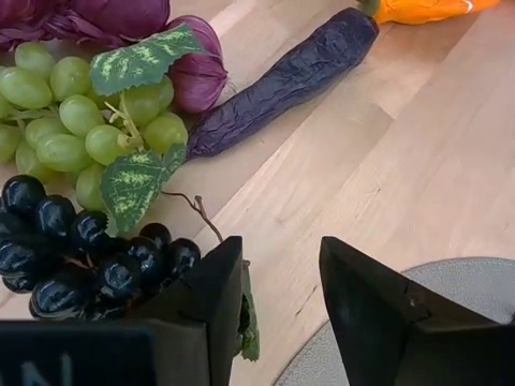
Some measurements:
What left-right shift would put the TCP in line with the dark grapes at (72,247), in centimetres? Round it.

left 9 cm

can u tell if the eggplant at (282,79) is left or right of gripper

right

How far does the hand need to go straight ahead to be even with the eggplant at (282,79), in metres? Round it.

~0.15 m

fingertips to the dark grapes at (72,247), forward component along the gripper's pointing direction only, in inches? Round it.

~2 in

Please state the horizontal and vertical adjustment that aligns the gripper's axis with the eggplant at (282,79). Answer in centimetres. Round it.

right 1 cm, up 5 cm

